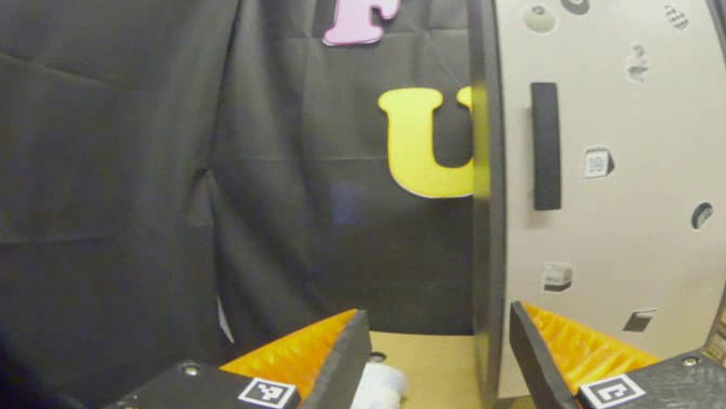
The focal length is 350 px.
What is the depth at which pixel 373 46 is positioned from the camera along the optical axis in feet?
3.00

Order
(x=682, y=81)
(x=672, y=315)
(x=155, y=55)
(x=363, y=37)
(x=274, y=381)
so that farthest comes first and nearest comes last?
(x=363, y=37) → (x=155, y=55) → (x=672, y=315) → (x=682, y=81) → (x=274, y=381)

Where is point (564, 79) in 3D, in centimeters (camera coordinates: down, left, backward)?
(-15.1, -21.8, -30.5)

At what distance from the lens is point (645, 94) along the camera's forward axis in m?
0.27

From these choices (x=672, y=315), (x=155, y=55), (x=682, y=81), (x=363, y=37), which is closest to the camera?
(x=682, y=81)

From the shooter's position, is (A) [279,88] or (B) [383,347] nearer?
(B) [383,347]

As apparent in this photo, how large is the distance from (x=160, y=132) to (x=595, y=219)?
0.97 meters

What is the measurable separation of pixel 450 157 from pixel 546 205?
572 millimetres

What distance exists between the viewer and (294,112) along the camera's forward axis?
956mm

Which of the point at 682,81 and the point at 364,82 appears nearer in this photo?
the point at 682,81

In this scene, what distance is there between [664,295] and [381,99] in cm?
82.7

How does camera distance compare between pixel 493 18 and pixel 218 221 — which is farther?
pixel 218 221

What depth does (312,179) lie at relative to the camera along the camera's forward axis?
946mm

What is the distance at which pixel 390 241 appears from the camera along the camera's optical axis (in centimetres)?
90.6

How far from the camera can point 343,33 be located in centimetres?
92.6

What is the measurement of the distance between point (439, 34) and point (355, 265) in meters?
0.78

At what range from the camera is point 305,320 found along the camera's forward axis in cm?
101.6

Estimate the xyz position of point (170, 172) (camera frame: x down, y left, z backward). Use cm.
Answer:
(-6.7, 53.5, -84.3)

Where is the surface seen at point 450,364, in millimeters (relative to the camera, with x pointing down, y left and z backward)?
(446, -179, -733)

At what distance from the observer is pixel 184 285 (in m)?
0.86

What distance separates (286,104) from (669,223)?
0.96 meters

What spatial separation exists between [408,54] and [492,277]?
0.78 m

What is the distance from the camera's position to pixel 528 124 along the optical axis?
12.72 inches
